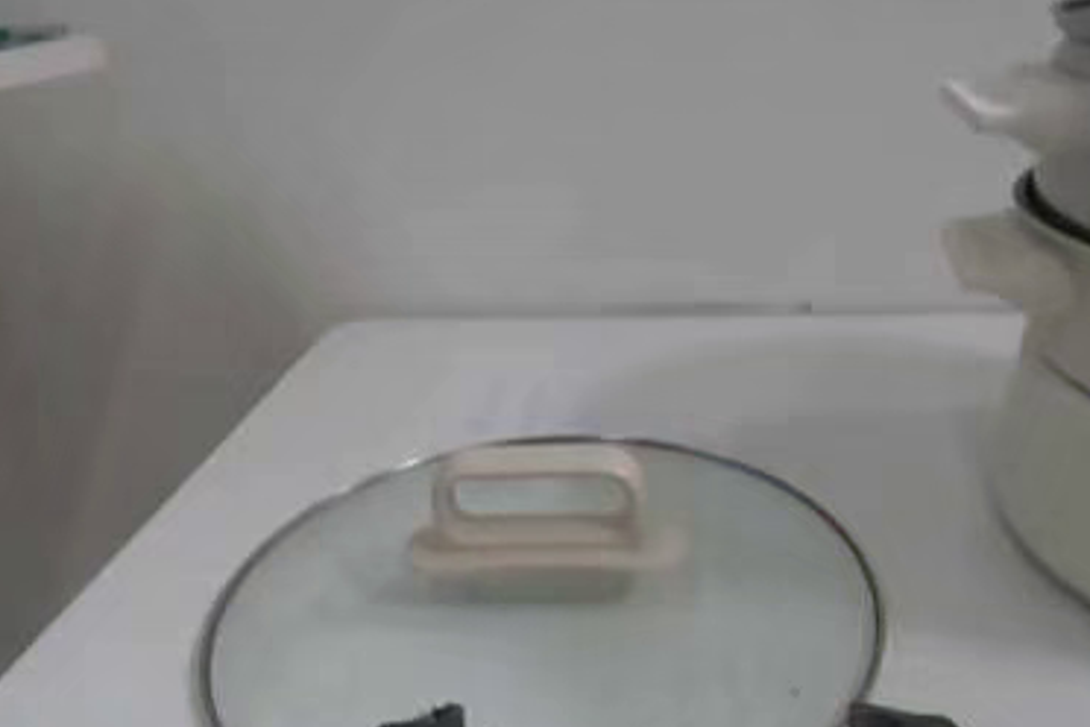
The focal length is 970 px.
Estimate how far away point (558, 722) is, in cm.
35.5
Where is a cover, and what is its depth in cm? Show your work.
Position in the image: (546, 622)
Edge pixels: (203, 622), (886, 622)
Size in the image = 886 − 203 = 683 px
Physical size ≈ 28.9 cm
Depth = focal length × physical size ÷ size in the image = 970 × 28.9 ÷ 683 = 41.0 cm
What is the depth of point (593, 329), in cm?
70.6
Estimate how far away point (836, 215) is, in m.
0.686
